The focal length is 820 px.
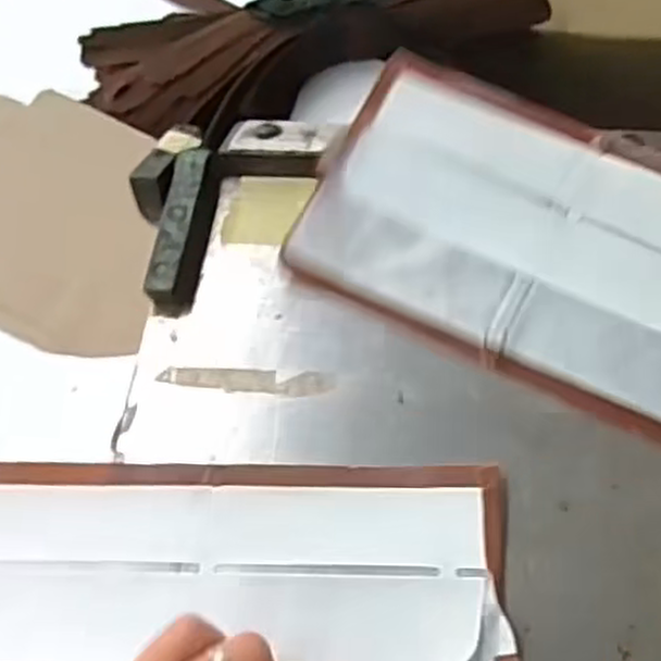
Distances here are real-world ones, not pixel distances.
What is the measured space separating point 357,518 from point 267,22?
38.3 cm

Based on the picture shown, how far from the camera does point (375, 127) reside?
15.49 inches

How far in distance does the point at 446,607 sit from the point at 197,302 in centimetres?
17.8

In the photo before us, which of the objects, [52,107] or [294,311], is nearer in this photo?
[294,311]

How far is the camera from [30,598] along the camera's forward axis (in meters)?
0.342

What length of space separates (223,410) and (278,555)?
0.070m

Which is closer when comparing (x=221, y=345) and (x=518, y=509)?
(x=518, y=509)

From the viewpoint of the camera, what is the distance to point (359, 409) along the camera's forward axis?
355 mm

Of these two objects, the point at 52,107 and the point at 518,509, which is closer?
the point at 518,509

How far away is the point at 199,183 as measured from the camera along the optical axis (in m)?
0.406

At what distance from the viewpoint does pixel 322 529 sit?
0.335 metres

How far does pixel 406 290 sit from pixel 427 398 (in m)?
0.054

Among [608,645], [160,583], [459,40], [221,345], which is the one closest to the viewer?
[608,645]

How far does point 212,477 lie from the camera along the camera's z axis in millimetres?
347

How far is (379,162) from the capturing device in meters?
0.390

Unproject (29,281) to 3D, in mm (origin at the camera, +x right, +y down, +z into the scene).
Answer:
(-200, -33, 579)

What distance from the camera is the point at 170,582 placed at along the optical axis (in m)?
0.335

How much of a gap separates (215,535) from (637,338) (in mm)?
196

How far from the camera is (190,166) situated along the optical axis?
0.411 metres

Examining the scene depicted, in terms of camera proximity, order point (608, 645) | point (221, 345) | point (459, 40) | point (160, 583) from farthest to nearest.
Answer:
point (459, 40) → point (221, 345) → point (160, 583) → point (608, 645)

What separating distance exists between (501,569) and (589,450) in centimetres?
6.1

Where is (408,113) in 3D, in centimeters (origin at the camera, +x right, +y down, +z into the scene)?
(3.8, -10.5, 39.2)

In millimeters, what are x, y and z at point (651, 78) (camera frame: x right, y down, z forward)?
(253, -199, 618)
